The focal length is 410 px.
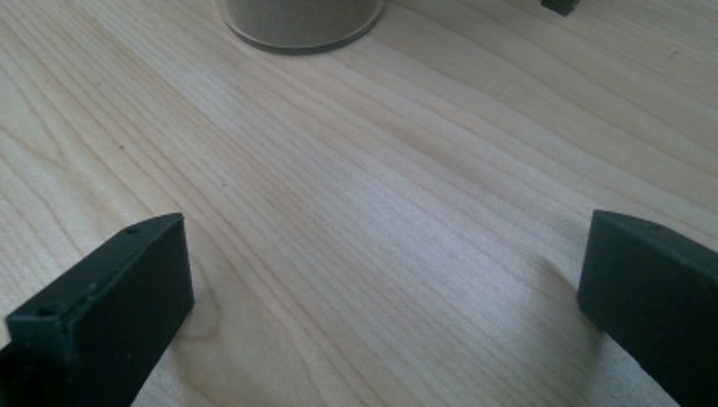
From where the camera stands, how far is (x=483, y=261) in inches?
2.98

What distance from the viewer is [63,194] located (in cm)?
7.8

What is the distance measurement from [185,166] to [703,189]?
0.341ft

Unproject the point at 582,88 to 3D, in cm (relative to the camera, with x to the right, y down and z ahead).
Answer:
(5.1, -2.6, 9.5)

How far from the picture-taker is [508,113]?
0.298 ft

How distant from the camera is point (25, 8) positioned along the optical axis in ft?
0.33

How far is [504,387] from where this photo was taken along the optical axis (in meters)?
0.07

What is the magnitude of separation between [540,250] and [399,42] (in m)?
0.06

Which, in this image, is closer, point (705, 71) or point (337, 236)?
point (337, 236)

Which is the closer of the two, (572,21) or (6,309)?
(6,309)

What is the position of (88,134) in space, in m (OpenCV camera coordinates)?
(-0.057, -0.015, 0.085)

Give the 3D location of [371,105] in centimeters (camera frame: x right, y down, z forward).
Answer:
(0.3, -2.1, 9.0)

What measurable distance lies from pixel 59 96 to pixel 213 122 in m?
0.04

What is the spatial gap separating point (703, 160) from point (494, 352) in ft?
0.20

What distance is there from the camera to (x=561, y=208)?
0.266ft

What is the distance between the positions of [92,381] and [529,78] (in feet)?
0.32

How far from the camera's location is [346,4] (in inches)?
3.49

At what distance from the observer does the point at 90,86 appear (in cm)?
9.0

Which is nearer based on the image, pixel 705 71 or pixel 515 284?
pixel 515 284

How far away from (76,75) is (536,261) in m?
0.11

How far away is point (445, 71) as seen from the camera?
9.5 cm
